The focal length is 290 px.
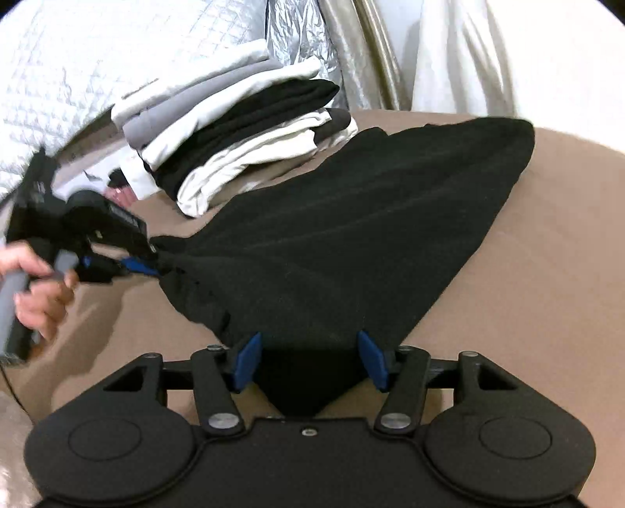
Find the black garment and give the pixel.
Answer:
[352, 219]

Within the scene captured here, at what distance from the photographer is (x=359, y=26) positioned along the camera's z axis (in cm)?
89.6

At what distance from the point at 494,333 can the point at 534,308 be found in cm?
3.8

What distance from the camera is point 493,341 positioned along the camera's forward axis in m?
0.137

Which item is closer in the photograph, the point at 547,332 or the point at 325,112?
the point at 547,332

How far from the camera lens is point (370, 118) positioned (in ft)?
2.195

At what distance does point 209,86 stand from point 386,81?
3.300 ft

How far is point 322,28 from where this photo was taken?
872 mm

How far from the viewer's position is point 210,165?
1.320 feet

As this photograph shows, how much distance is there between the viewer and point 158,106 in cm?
33.4

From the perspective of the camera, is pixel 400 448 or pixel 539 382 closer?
pixel 400 448

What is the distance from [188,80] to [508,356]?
0.488 metres

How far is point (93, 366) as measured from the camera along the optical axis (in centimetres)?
21.4

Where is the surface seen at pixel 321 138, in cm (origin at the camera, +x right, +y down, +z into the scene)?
(2.4, -23.4, 47.9)

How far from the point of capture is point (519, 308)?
5.75 inches

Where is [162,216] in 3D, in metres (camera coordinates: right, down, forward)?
(-0.272, -0.101, 0.485)

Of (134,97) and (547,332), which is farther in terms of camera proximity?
(134,97)

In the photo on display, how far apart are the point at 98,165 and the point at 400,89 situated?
128.0cm
